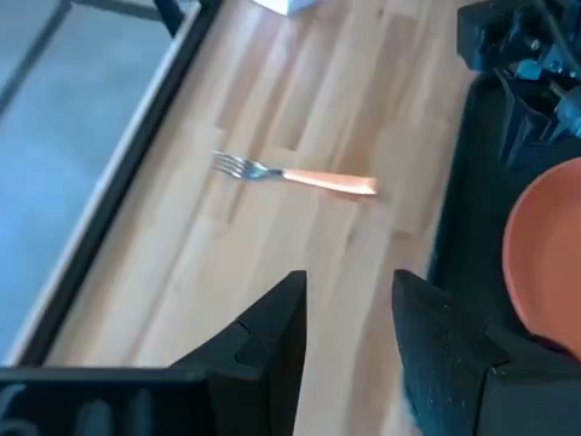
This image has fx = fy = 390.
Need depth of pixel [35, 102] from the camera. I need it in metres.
Estimated at 1.729 metres.
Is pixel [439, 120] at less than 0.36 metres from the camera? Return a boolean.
False
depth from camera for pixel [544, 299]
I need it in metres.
The camera is 0.384 metres from pixel [544, 299].
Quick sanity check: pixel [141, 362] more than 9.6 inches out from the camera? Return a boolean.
True
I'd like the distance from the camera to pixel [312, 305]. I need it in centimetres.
Depth: 42.6 centimetres.
